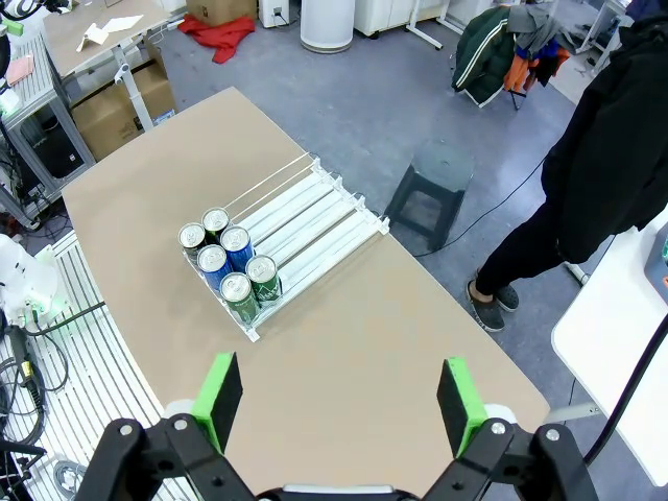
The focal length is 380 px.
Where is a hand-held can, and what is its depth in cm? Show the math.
Position in the image: (261, 268)
Edge pixels: (251, 282), (276, 274)
Size in pixels = √((276 - 251)² + (282 - 274)²) = 26 px
Real size ≈ 4.3 cm
Depth = focal length · real size / size in pixels = 380 · 4.3 / 26 = 62.8 cm
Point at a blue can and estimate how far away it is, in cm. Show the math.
Position in the image: (235, 239)
Edge pixels: (228, 253), (250, 242)
Size in pixels = √((250 - 228)² + (253 - 242)²) = 25 px
Real size ≈ 4.3 cm
Depth = focal length · real size / size in pixels = 380 · 4.3 / 25 = 65.4 cm
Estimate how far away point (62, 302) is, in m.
0.832
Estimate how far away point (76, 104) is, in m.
1.664
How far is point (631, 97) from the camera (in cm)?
51.3
